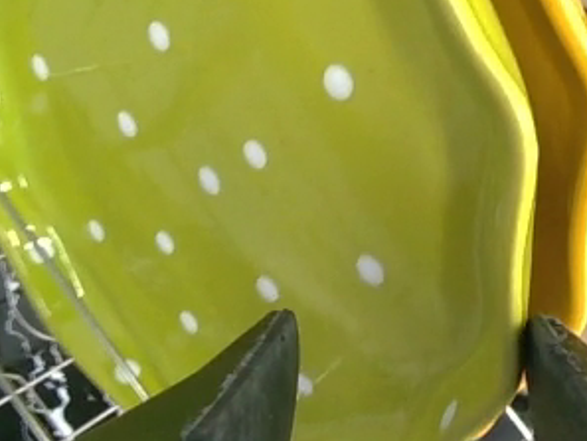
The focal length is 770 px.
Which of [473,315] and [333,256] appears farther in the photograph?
[333,256]

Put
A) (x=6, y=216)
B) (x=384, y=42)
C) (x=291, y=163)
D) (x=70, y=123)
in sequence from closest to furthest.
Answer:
(x=384, y=42) < (x=291, y=163) < (x=70, y=123) < (x=6, y=216)

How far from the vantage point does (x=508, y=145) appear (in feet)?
0.40

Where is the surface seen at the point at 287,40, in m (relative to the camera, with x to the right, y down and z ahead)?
(-0.001, -0.036, 0.159)

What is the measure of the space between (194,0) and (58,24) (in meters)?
0.06

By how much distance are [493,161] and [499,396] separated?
0.05m

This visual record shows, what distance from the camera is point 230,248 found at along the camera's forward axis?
0.20m

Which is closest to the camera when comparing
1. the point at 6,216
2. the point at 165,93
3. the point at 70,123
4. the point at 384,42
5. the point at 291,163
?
the point at 384,42

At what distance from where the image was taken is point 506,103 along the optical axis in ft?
0.40

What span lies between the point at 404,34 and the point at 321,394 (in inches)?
3.80

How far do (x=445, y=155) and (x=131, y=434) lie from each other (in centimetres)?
7.7

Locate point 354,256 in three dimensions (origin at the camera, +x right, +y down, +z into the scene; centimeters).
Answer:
(1.4, 0.8, 17.0)

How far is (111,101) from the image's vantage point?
0.700 feet

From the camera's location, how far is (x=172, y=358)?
0.797ft

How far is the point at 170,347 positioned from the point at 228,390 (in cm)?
14.8

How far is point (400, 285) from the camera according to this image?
163 millimetres

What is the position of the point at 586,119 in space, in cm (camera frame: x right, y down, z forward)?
(5.5, -1.9, 13.9)

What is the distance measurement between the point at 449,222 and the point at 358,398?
2.37 inches

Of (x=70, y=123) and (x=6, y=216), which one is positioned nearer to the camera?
(x=70, y=123)

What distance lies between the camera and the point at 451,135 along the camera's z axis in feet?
0.44

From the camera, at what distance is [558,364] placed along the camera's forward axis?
10.9 cm

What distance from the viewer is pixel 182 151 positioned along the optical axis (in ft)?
0.66
